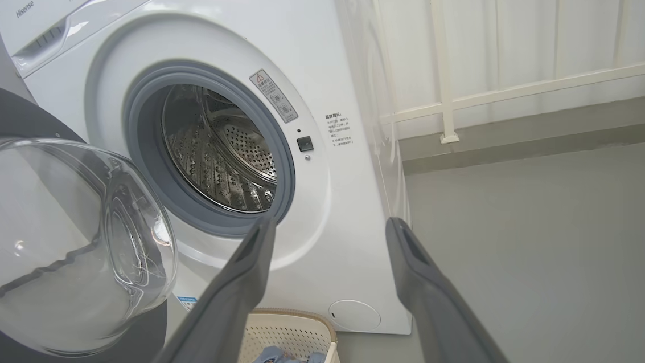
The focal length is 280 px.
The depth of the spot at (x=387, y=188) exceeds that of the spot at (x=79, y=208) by 135 mm.
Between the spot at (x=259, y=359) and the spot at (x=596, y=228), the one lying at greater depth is the spot at (x=596, y=228).
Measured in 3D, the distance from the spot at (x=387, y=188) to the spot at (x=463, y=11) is 981 mm.
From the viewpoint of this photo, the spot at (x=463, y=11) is 1084 mm away.
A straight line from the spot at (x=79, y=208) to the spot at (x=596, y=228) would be 1067 mm long.
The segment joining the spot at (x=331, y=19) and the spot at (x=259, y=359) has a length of 559 mm.
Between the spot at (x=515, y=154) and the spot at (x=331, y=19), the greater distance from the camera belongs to the spot at (x=515, y=154).
